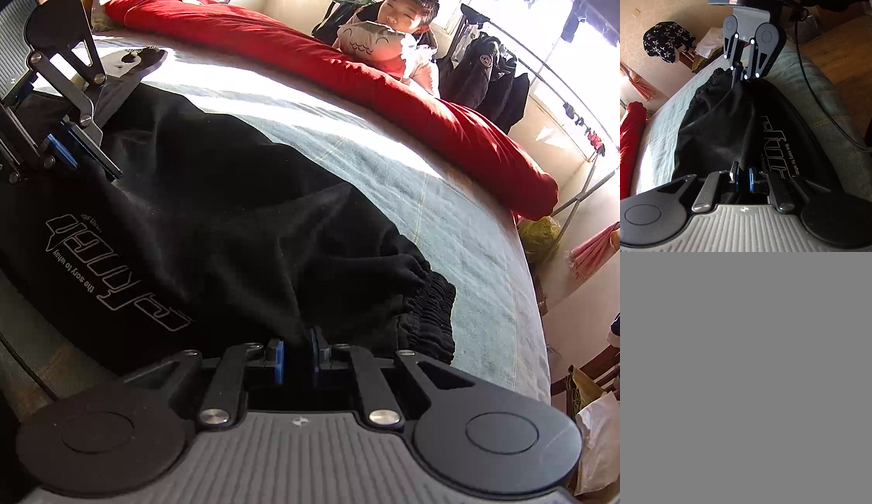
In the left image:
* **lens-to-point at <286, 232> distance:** 16.5 centimetres
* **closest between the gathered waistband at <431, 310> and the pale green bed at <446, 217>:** The gathered waistband
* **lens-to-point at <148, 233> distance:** 14.3 centimetres
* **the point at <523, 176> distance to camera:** 55.4 centimetres
